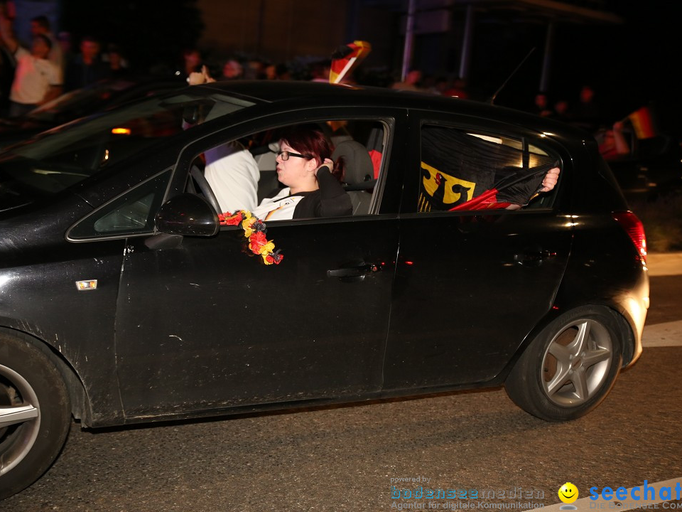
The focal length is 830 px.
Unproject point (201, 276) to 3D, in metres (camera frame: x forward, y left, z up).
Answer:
(3.50, 0.59, -0.09)

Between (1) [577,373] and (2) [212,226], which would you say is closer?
(2) [212,226]

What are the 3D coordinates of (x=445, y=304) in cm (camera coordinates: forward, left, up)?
(406, -51, -23)

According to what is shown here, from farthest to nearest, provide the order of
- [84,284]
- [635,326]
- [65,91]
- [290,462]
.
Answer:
[65,91]
[635,326]
[290,462]
[84,284]

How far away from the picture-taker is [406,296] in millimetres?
3920

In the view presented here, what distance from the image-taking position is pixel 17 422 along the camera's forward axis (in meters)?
3.35

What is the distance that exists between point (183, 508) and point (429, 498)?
3.63 ft

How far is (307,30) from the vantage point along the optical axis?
2786cm

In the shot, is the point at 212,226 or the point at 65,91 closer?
the point at 212,226

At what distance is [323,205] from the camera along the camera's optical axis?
4004mm

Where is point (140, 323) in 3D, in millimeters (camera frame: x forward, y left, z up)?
(3422, 829, -277)

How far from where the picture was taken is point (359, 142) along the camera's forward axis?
5051mm

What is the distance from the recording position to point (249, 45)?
2631 centimetres

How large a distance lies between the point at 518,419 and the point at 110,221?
2623 mm

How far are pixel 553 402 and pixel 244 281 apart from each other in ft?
6.76

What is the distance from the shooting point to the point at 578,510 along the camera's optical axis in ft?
12.5

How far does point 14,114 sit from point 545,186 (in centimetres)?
767

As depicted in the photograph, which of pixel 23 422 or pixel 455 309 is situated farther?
pixel 455 309

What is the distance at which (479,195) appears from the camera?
177 inches

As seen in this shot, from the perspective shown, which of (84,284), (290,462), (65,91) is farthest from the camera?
(65,91)

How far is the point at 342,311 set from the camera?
3.78 metres

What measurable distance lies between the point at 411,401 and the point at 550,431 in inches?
31.7

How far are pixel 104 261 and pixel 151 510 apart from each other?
3.47ft
